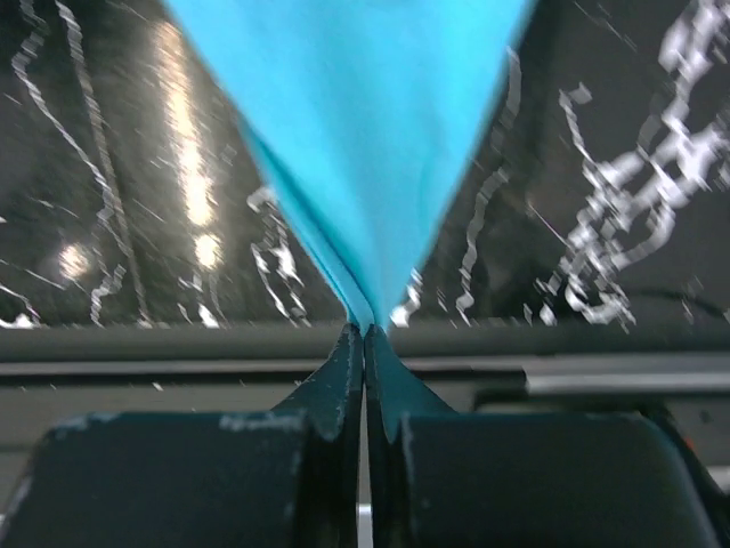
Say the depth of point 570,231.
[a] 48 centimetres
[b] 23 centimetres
[b]

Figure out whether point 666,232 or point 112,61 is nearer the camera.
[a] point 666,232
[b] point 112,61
[b]

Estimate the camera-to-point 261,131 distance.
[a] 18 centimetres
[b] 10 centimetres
[a]

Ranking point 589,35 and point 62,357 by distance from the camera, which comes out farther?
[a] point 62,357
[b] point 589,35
[a]

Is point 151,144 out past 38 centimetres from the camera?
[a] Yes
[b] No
[b]

